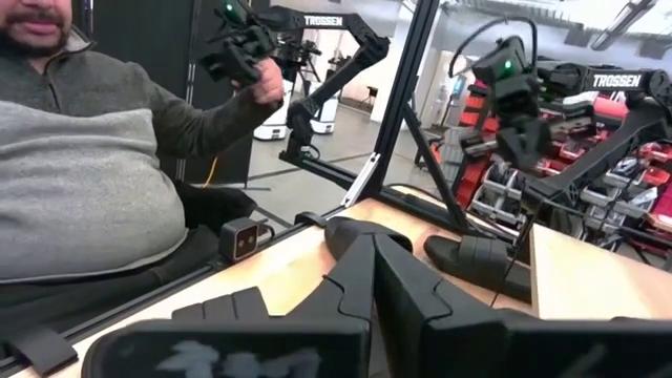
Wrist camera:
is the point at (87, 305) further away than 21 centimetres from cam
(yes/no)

yes

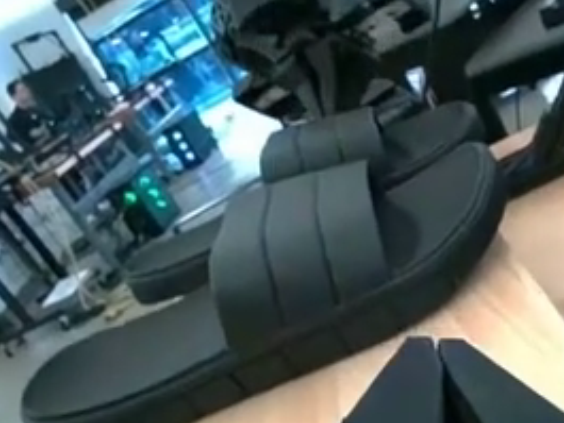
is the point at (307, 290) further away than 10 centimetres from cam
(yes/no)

yes

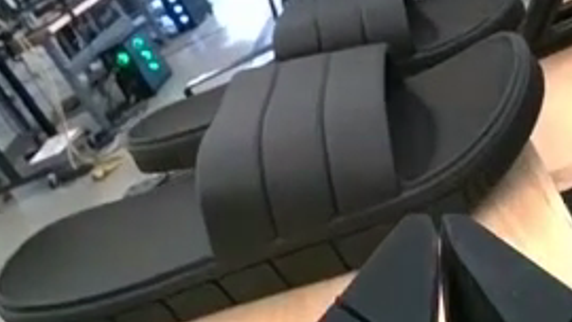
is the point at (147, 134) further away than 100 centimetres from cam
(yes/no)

no

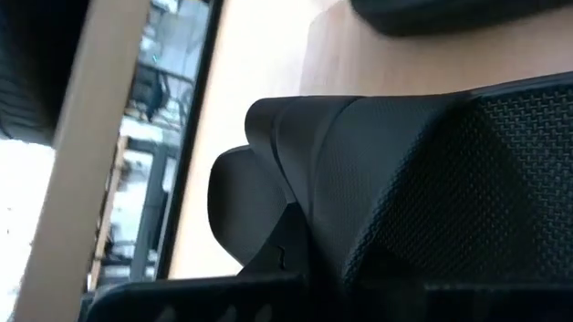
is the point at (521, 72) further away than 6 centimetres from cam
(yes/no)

yes

